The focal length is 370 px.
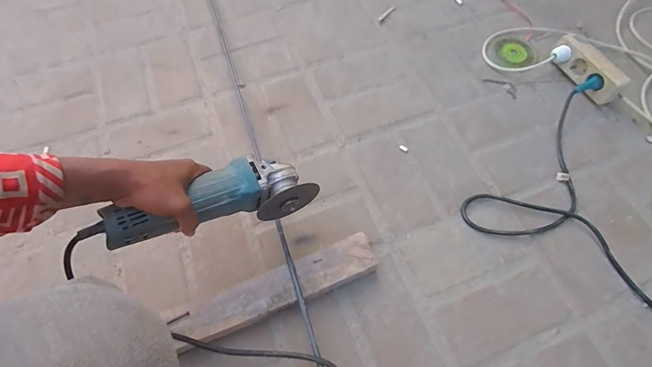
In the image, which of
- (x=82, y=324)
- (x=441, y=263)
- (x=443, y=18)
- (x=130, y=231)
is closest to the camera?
(x=82, y=324)

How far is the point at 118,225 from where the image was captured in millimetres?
427

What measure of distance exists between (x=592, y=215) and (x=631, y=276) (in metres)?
0.10

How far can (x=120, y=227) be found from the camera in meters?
0.43

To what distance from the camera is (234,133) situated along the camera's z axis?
703 mm

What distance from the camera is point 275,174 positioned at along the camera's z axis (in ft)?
1.64

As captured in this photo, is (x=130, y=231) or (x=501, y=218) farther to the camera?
(x=501, y=218)

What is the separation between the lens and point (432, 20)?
0.85 meters

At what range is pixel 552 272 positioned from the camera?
0.58 m

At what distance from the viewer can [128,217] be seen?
0.43 meters

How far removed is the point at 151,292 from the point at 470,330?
482mm

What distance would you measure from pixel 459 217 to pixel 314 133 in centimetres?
30.1

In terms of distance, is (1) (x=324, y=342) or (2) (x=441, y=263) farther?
(2) (x=441, y=263)

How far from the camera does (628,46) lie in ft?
2.54

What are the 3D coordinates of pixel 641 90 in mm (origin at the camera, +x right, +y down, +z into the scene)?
(618, -183, 728)

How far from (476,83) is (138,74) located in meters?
0.70

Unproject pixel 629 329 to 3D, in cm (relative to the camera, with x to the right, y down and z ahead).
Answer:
(43.8, 21.1, 53.6)

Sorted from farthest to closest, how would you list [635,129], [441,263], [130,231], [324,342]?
[635,129] > [441,263] > [324,342] > [130,231]

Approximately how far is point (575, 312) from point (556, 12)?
684mm

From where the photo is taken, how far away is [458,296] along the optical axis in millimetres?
559

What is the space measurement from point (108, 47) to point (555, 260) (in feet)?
3.21

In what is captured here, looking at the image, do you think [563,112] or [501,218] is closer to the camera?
[501,218]

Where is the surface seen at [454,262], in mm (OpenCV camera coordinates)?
(202, 125, 583)
